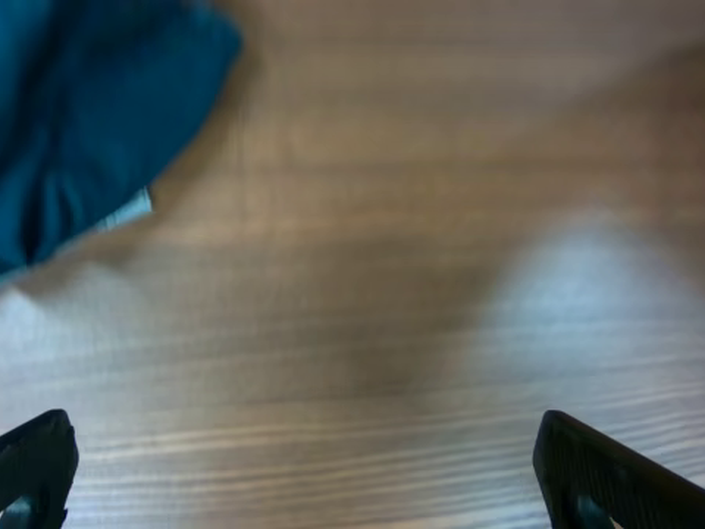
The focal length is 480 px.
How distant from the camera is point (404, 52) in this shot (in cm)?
39.0

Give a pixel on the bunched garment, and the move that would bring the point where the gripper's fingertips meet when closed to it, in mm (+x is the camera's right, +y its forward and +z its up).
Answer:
(16,118), offset (-158, 128, 107)

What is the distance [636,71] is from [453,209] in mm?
220

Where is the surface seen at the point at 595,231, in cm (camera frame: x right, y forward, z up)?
(20.5, 42.4, 2.8)

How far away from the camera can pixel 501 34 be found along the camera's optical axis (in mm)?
413

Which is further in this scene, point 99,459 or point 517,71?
point 517,71

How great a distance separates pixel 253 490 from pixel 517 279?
26.3 centimetres

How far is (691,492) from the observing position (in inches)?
2.62

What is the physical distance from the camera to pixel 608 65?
1.435 ft

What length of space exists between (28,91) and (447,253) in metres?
0.30

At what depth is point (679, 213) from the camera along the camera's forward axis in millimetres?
446

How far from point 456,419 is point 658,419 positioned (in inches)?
7.33

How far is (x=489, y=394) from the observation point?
0.39 metres

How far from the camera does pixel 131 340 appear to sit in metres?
0.32

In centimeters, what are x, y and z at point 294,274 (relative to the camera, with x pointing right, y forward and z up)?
(-4.4, 35.6, -0.7)

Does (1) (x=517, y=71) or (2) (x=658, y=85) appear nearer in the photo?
(1) (x=517, y=71)

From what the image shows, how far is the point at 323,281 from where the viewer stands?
0.36 m

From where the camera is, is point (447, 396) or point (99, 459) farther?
point (447, 396)
